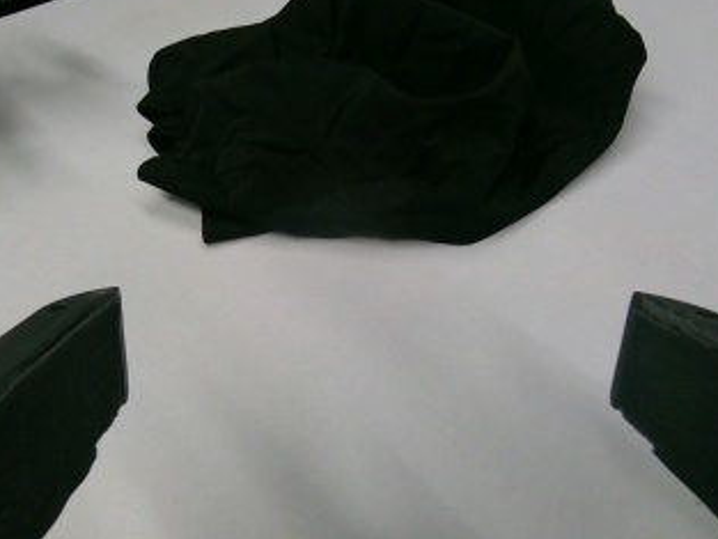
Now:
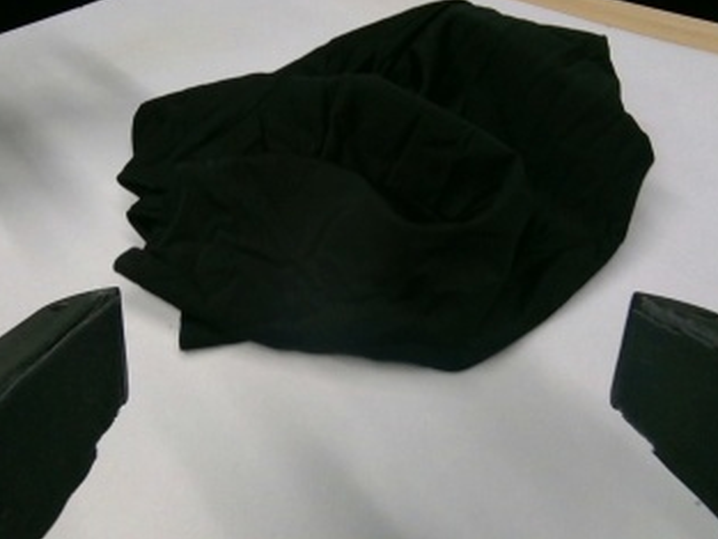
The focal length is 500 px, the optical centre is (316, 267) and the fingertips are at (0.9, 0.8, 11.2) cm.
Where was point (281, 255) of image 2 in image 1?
[297, 145]
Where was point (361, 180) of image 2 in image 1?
[369, 69]
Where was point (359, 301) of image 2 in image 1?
[372, 180]
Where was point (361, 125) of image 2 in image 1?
[367, 27]
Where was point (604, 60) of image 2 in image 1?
out of view
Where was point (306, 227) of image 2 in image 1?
[319, 118]
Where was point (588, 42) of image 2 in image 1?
out of view
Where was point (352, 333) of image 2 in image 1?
[368, 208]
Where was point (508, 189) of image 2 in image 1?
[508, 67]
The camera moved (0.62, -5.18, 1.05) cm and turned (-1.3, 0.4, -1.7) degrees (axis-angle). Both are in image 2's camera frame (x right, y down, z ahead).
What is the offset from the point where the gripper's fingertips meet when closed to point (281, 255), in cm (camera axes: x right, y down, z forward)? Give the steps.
In image 1: (297, 145)
Lens distortion: small
Corrected for the turn = (297, 145) rotated by (1.3, -0.4, 1.7) degrees = (297, 132)
Disparity in y = 132 - 255 = -123 px
Pixels from centre = 132 - 267 = -135 px
Depth = (focal length * move down - pixels from centre * move ahead) / disparity = (500 * (-5.18) - (-135) * 1.05) / (-123) = (-2590 - (-141.75)) / (-123) = -2448.25 / (-123) = 19.9 cm
Right of the camera = (x - centre x) * depth / focal length = (281 - 316) * 19.9 / 500 = -1.4 cm
Down from the camera = (y - centre y) * depth / focal length = (255 - 267) * 19.9 / 500 = -0.5 cm
From the fingertips = (right, down, depth) - fingertips = (-1.4, -0.5, 19.9) - (0.9, 0.8, 11.2) = (-2.3, -1.3, 8.7) cm
Is that point where the fingertips would close? no
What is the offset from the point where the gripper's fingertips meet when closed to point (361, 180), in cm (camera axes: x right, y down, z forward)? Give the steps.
In image 1: (369, 69)
Lens distortion: small
Corrected for the turn = (369, 69) rotated by (1.3, -0.4, 1.7) degrees = (372, 58)
Disparity in y = 58 - 180 = -122 px
Pixels from centre = 58 - 267 = -209 px
Depth = (focal length * move down - pixels from centre * move ahead) / disparity = (500 * (-5.18) - (-209) * 1.05) / (-122) = (-2590 - (-219.45)) / (-122) = -2370.55 / (-122) = 19.4 cm
Right of the camera = (x - centre x) * depth / focal length = (361 - 316) * 19.4 / 500 = 1.7 cm
Down from the camera = (y - centre y) * depth / focal length = (180 - 267) * 19.4 / 500 = -3.4 cm
From the fingertips = (right, down, depth) - fingertips = (1.7, -3.4, 19.4) - (0.9, 0.8, 11.2) = (0.8, -4.2, 8.2) cm
Is that point where the fingertips would close? no
